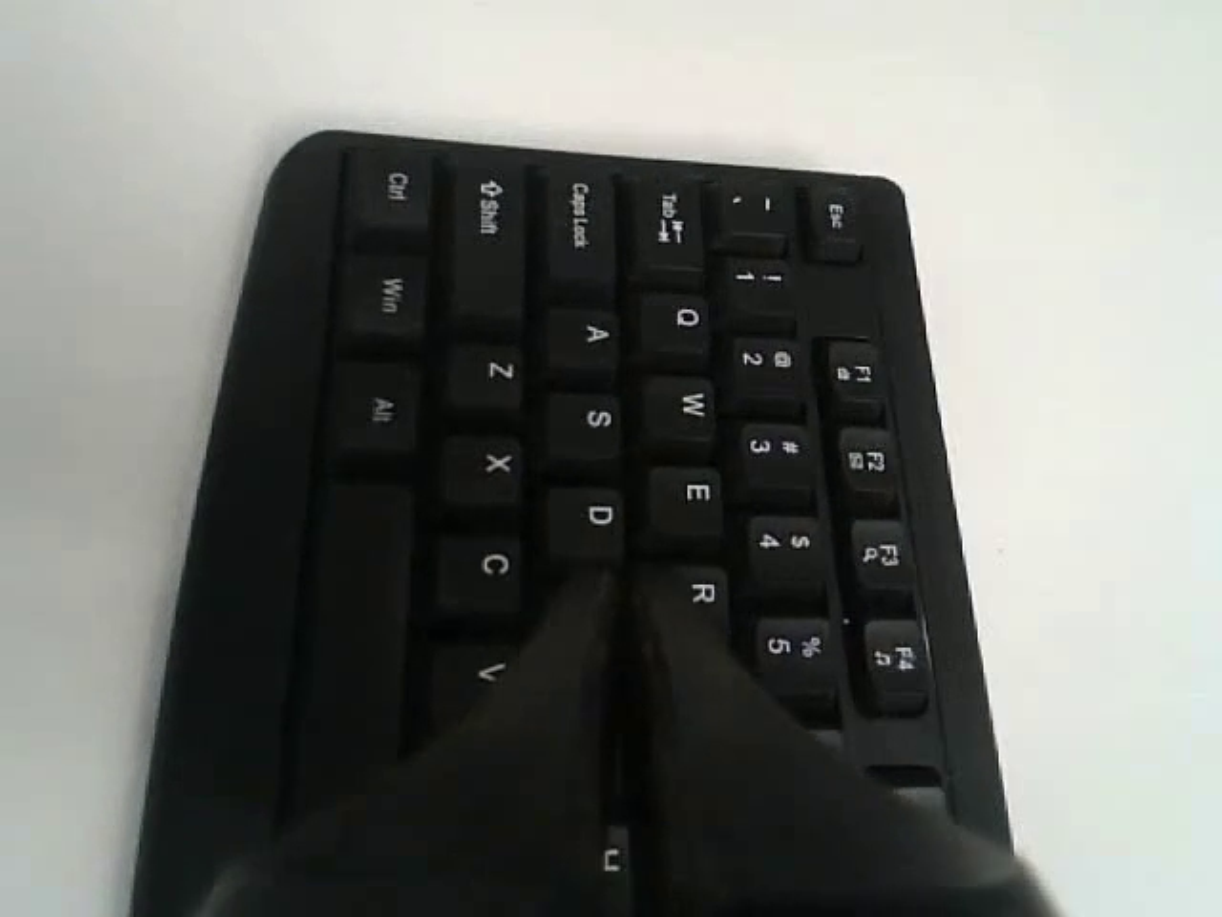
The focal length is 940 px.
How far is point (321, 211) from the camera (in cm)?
18.9
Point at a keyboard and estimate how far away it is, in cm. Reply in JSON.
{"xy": [516, 367], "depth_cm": 18.0}
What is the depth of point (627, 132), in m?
0.228
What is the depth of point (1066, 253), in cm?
24.1
